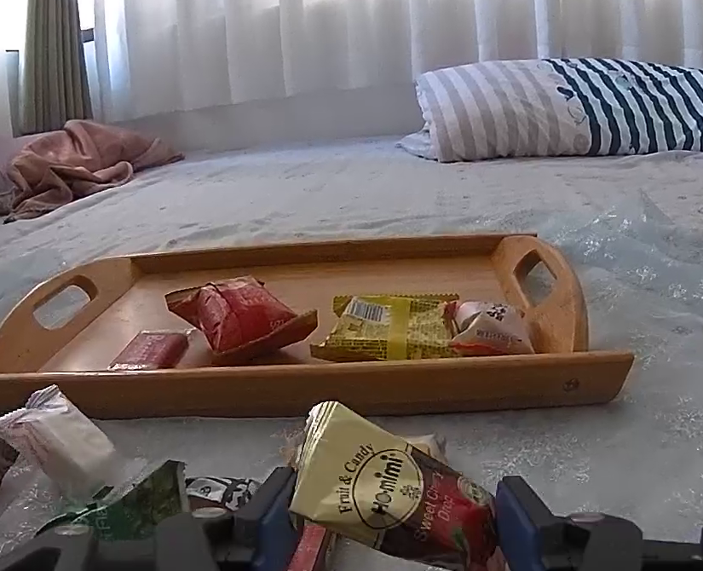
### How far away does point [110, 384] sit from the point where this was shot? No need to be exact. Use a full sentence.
The distance between the lens and point [110, 384] is 0.30 m.

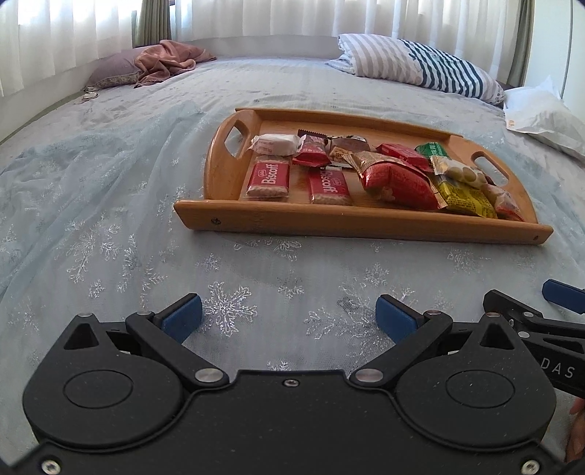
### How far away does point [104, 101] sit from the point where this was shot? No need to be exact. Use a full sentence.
The distance between the lens and point [104, 101] is 0.62 m.

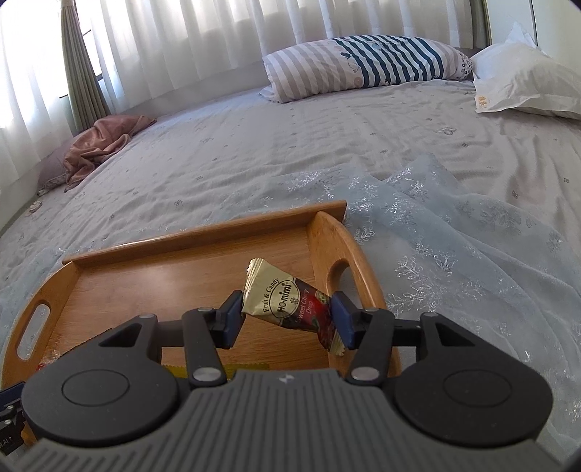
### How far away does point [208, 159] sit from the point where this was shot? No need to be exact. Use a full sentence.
The distance between the lens and point [208, 159] is 0.52 m.

